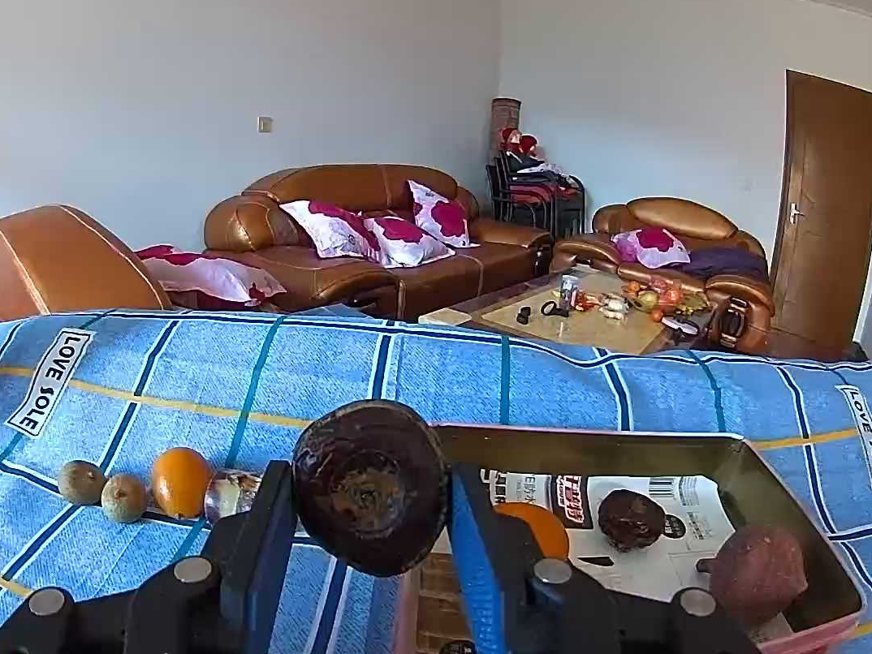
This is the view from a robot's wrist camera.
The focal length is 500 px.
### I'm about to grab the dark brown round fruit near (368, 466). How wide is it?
3.5 cm.

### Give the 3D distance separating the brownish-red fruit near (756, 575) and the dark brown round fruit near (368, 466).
18.4 cm.

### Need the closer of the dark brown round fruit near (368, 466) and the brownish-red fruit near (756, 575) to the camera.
The dark brown round fruit.

